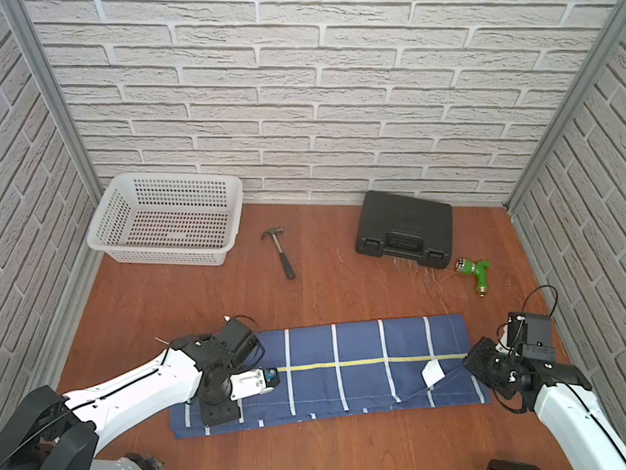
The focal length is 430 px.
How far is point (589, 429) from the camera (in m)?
0.51
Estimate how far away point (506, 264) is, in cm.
110.8
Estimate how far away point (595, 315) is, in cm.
94.1
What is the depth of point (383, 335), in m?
0.95
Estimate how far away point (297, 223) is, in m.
1.19
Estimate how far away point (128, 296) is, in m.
1.04
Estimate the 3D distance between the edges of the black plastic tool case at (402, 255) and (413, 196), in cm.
20.4
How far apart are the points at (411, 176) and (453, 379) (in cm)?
55.9
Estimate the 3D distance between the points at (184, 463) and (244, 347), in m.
0.28
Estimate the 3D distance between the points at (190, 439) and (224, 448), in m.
0.07
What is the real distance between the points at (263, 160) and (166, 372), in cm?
72.8
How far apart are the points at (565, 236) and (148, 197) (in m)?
1.07
